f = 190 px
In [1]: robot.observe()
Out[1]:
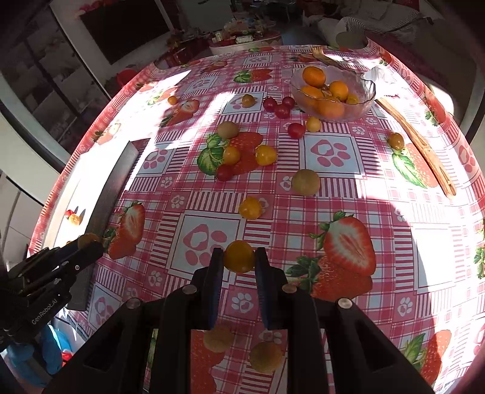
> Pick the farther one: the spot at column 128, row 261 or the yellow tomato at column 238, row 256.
the spot at column 128, row 261
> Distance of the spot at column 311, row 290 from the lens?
around 13.5 cm
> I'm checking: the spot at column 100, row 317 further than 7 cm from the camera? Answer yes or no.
yes
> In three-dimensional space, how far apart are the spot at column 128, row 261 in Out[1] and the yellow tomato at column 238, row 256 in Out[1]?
around 16.3 cm
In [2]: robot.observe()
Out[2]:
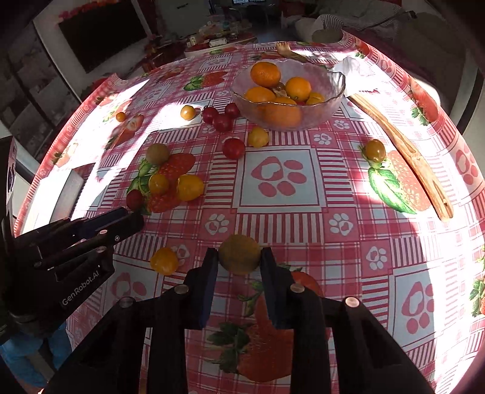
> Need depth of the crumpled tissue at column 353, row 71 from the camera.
around 17.0 cm
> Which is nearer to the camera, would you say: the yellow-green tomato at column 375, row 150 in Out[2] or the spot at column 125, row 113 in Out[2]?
the yellow-green tomato at column 375, row 150 in Out[2]
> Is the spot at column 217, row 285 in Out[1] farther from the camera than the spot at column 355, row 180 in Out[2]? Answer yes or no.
no
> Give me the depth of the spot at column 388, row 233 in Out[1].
around 13.5 cm
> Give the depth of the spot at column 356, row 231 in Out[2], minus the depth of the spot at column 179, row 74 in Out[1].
-35.1 cm
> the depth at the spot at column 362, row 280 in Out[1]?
around 12.5 cm
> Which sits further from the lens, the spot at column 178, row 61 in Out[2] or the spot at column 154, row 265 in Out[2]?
the spot at column 178, row 61 in Out[2]
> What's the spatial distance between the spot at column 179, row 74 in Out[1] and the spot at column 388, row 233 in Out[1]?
around 65.5 cm
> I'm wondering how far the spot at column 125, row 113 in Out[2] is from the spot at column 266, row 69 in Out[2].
around 31.4 cm
